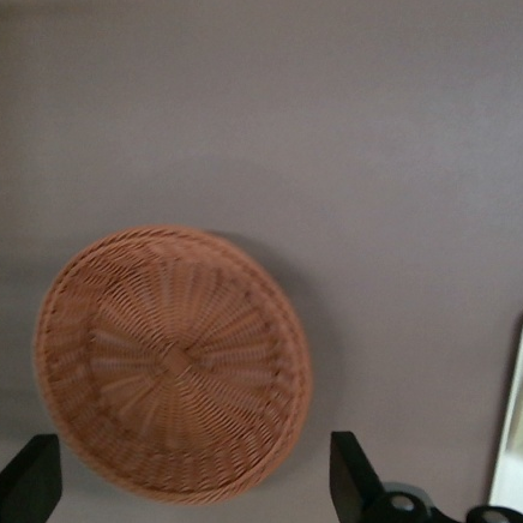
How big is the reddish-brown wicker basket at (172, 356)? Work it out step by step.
Actual span ≈ 29.1 cm
Edge pixels: (109, 237), (237, 493)
Span in the image = √((237 − 109)² + (493 − 237)²) = 286 px
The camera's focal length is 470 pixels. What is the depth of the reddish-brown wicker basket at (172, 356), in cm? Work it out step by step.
Depth = focal length × actual span ÷ span in the image = 470 × 29.1 ÷ 286 = 47.8 cm
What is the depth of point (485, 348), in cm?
46.1
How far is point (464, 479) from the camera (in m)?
0.488
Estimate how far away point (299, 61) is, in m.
0.448
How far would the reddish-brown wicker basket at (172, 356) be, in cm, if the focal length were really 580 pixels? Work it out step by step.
Depth = focal length × actual span ÷ span in the image = 580 × 29.1 ÷ 286 = 59.0 cm
